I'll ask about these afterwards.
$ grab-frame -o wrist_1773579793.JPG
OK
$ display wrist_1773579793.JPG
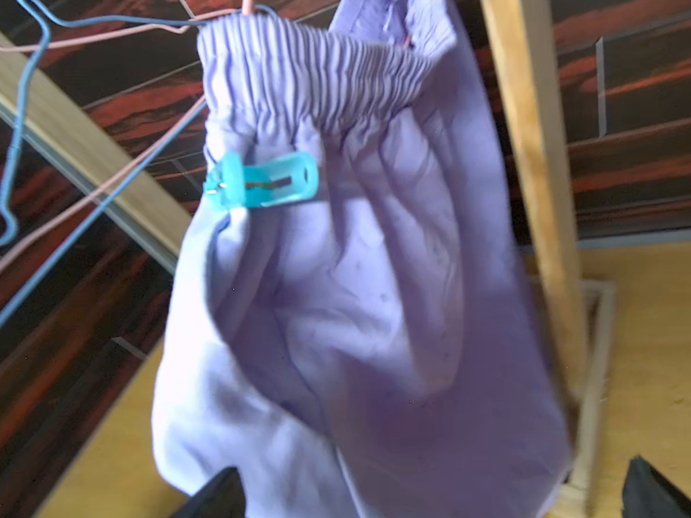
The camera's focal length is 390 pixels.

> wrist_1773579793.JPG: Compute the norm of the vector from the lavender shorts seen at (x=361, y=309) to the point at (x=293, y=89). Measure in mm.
About 87 mm.
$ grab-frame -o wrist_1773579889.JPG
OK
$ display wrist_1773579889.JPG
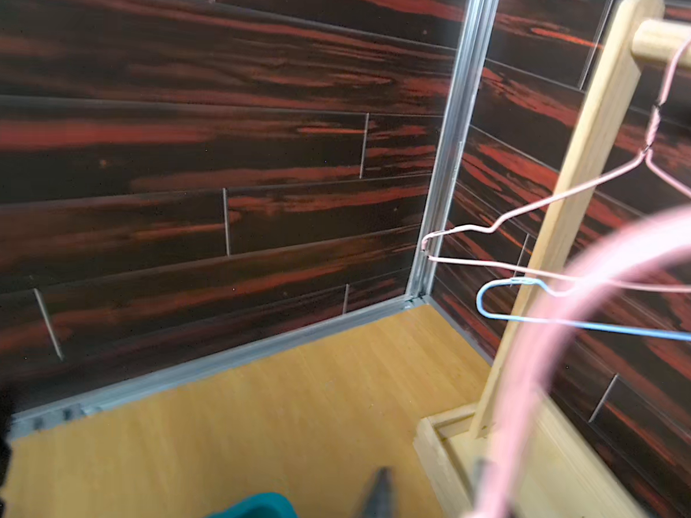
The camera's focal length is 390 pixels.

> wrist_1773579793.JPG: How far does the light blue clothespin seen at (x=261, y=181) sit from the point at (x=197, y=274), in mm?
39 mm or so.
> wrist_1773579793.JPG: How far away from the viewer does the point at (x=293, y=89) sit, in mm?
Roughly 154 mm.
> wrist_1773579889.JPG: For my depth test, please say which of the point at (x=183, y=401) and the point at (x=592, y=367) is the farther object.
The farther one is the point at (x=183, y=401).
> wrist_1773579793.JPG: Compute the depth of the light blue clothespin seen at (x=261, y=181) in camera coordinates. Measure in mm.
That's 152 mm.
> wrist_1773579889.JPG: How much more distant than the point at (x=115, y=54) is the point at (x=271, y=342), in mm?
295 mm farther.
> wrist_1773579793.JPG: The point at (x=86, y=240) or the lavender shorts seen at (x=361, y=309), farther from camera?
It would be the point at (x=86, y=240).
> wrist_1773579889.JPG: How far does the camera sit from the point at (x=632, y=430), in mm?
It's about 517 mm away.
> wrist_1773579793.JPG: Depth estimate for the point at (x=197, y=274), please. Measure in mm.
Around 136 mm.
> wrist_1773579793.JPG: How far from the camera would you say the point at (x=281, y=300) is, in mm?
Somewhere near 166 mm.
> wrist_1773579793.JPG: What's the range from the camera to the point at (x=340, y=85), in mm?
Roughly 169 mm.
